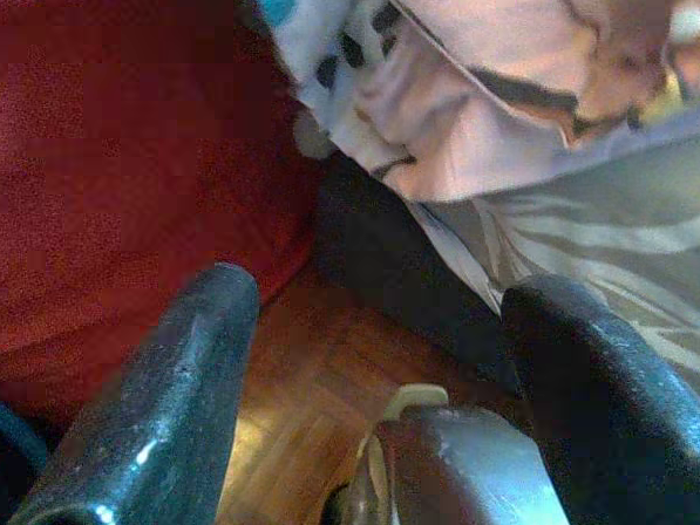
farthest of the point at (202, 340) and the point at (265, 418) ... point at (265, 418)
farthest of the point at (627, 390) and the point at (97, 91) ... point at (97, 91)
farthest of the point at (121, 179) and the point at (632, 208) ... point at (121, 179)
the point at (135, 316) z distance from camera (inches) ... 16.3
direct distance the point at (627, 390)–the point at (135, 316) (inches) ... 16.4
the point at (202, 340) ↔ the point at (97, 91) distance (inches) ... 10.0
